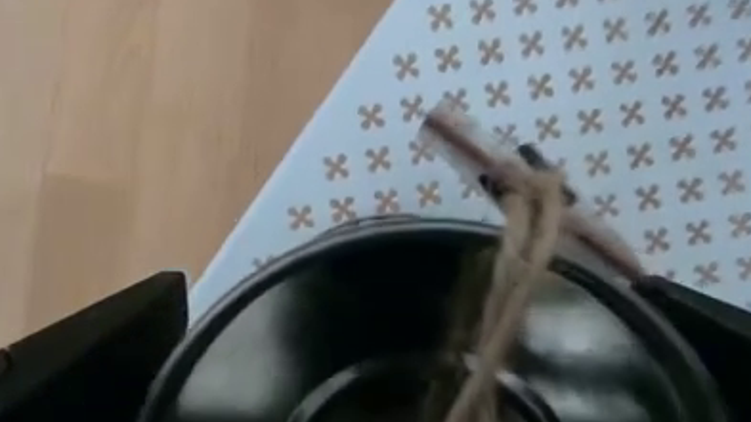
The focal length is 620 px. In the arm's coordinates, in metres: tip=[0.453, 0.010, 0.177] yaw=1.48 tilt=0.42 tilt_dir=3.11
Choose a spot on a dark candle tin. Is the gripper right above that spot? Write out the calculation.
Dark candle tin: pixel (436, 371)
Going straight down, the gripper lands at: (417, 301)
Error right in the picture ≈ 0.001 m
Error up in the picture ≈ -0.007 m
Picture right, in the arm's axes = (cos(yaw), sin(yaw)) = (cos(1.48), sin(1.48)) = (0.091, 0.996)
Picture up, in the arm's axes = (-sin(yaw), cos(yaw)) = (-0.996, 0.091)
Move = error right * picture right + error up * picture up = 0.001 * (0.091, 0.996) + (-0.007) * (-0.996, 0.091) = (0.007, 0.000) m
Target = tip + move = (0.453, 0.010) + (0.007, 0.000) = (0.460, 0.010) m
Length of the move = sqrt(0.007^2 + 0.000^2) = 0.007 m
Lined up (within 0.02 m)? 0.007 < 0.02, so yes
